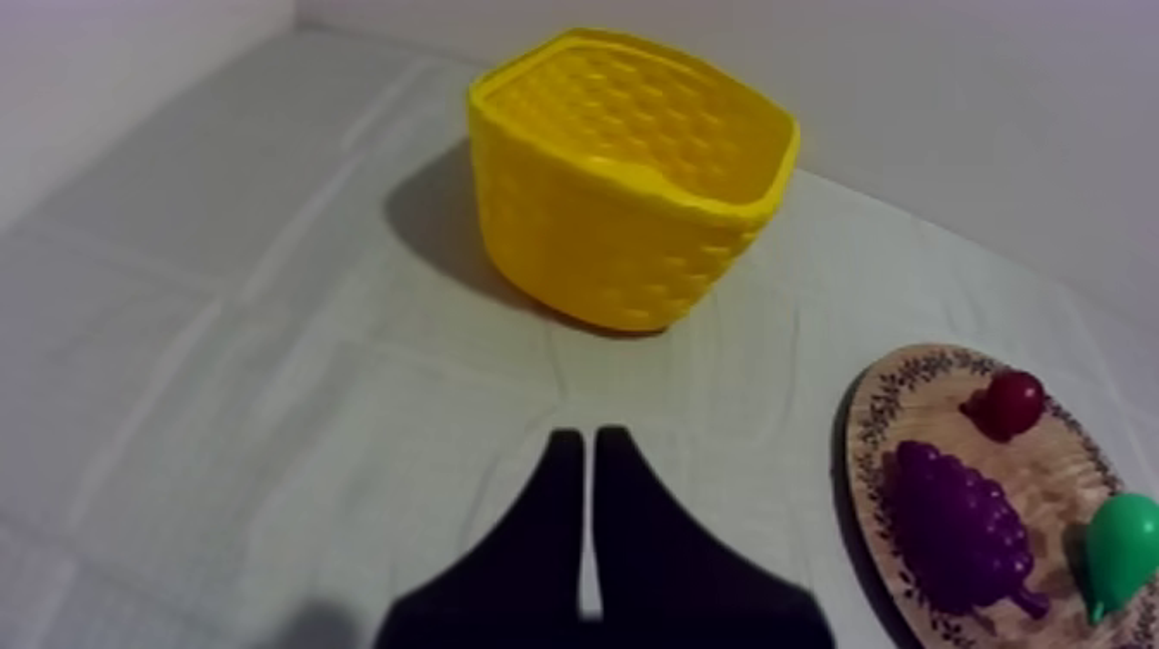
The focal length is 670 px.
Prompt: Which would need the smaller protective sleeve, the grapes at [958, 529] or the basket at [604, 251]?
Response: the grapes

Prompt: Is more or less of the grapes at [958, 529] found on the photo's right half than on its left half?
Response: more

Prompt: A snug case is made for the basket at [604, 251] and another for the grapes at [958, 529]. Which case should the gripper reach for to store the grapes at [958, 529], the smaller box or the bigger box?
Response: the smaller box

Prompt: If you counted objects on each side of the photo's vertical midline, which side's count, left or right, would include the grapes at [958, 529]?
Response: right

